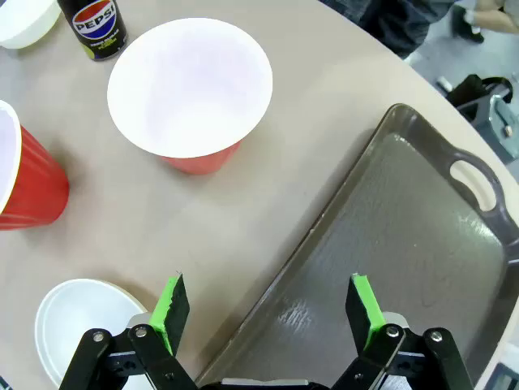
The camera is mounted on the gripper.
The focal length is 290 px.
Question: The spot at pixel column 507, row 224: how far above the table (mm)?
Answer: Approximately 21 millimetres.

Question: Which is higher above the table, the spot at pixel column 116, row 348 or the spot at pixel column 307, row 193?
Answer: The spot at pixel column 116, row 348.

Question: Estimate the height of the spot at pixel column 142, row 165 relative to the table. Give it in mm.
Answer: Approximately 0 millimetres.

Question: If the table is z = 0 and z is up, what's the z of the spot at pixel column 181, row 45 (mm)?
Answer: Approximately 102 millimetres.

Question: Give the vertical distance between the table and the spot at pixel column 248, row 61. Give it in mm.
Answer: Approximately 104 millimetres.

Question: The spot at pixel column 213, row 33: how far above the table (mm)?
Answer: Approximately 106 millimetres.

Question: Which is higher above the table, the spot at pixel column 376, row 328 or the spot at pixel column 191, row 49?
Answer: The spot at pixel column 376, row 328.

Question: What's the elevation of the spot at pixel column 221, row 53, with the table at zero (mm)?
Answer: Approximately 100 millimetres.

